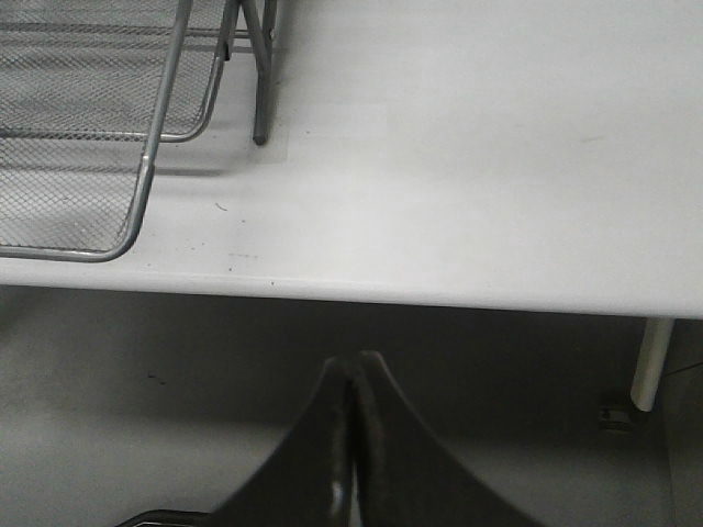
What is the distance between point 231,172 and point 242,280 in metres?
0.086

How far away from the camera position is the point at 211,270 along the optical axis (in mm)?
378

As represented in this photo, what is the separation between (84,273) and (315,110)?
207 millimetres

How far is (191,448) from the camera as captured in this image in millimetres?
1048

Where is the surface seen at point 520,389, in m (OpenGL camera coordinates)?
(0.319, -0.256, -1.007)

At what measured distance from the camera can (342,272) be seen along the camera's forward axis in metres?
0.371

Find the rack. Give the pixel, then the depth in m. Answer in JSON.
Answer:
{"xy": [144, 187], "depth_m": 0.270}

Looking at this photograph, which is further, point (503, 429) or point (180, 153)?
point (503, 429)

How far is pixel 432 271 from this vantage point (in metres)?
0.367

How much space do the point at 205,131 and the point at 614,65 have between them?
318mm

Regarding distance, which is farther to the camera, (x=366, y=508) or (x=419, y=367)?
(x=419, y=367)

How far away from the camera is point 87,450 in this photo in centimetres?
107.0

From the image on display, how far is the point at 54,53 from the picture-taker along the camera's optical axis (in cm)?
44.5

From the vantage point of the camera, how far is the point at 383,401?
9.0 centimetres

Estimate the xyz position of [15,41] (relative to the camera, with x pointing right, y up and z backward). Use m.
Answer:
(-0.276, 0.174, -0.452)

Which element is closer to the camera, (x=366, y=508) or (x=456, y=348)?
(x=366, y=508)

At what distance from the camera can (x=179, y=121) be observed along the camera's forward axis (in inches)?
14.79

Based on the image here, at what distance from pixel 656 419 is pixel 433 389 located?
0.391m
